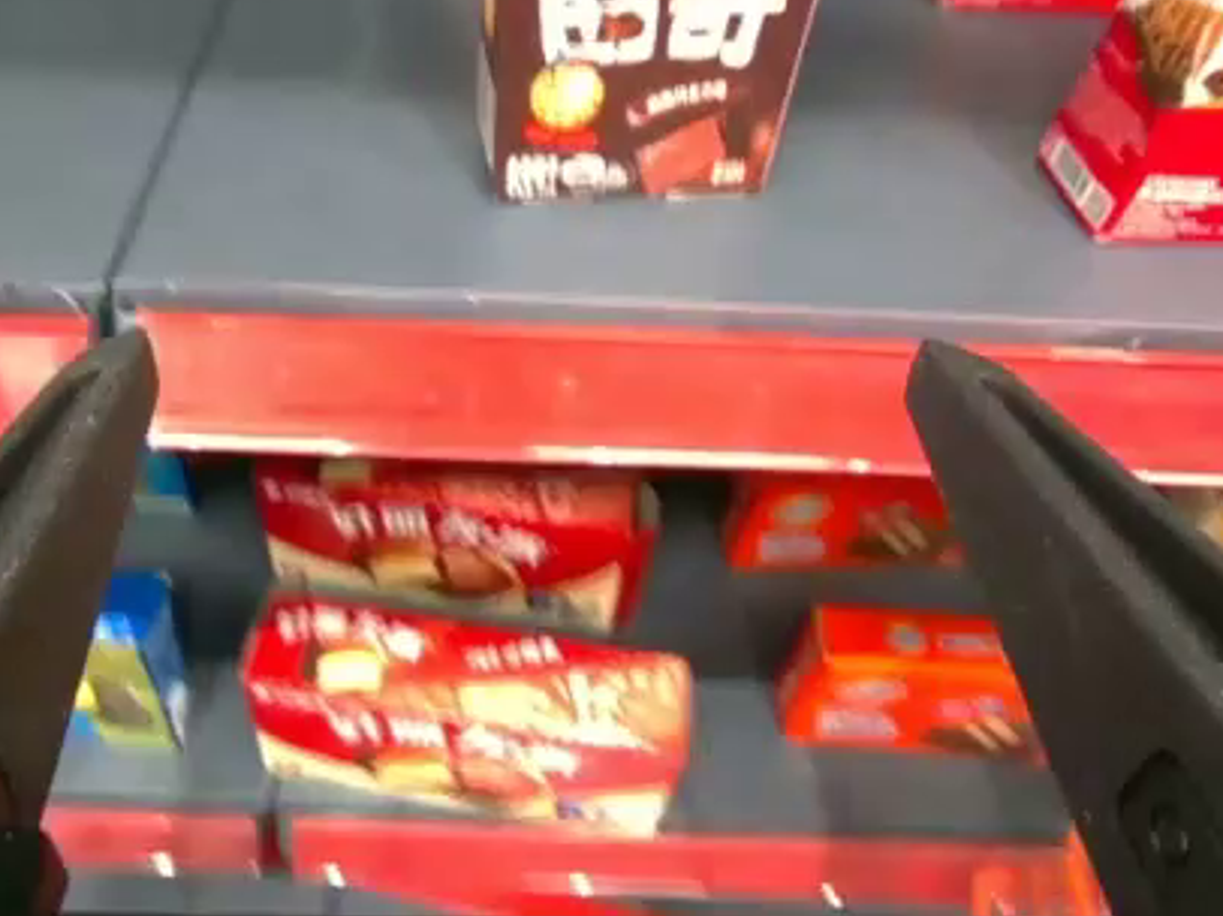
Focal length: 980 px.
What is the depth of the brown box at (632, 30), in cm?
27.4
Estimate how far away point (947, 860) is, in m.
0.565
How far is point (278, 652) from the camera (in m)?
0.526
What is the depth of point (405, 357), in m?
0.270
